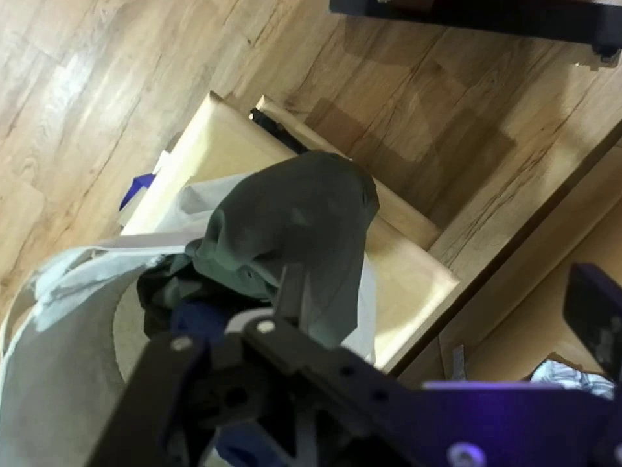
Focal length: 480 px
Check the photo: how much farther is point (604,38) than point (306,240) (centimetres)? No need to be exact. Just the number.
55

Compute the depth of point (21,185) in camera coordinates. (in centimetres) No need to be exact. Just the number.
141

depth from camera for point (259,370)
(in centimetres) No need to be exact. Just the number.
11

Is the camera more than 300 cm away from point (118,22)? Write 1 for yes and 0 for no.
0

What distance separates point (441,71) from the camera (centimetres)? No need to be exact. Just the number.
114

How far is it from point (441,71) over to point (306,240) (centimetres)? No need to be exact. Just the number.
89

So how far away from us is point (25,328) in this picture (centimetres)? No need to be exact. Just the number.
41

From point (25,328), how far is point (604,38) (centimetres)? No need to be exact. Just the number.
113

